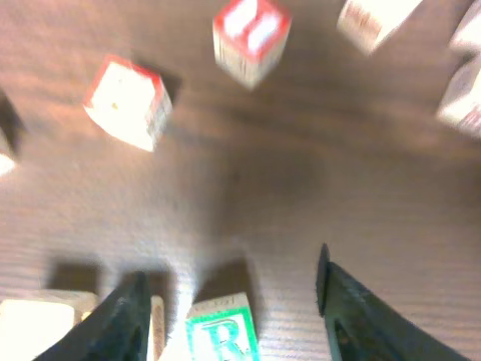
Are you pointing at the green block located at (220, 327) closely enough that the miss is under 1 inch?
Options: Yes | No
No
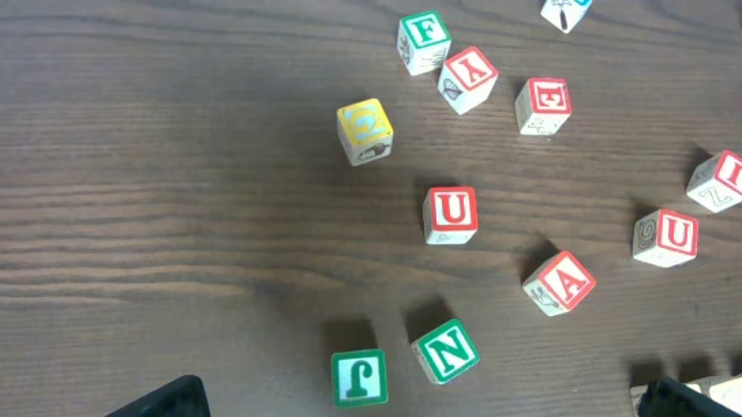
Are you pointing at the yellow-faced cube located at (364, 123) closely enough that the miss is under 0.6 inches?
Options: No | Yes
No
